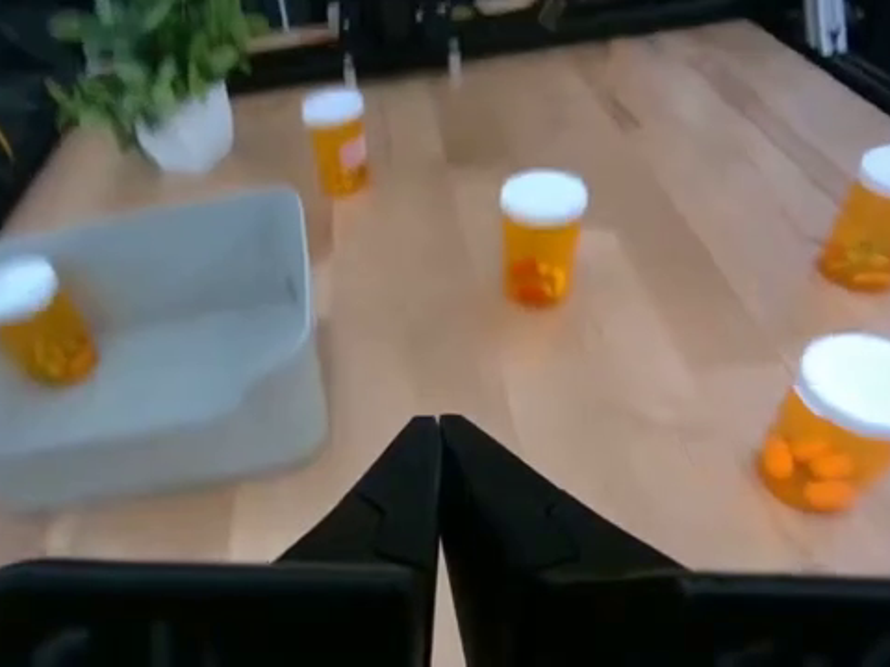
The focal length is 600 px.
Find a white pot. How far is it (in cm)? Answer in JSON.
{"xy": [186, 145], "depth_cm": 48.3}
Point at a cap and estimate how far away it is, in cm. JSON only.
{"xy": [13, 289], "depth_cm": 32.5}
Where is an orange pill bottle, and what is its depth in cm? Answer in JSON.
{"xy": [866, 404], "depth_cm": 20.9}
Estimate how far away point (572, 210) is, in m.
0.314
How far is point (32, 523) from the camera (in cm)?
29.3
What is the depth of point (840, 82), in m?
0.495
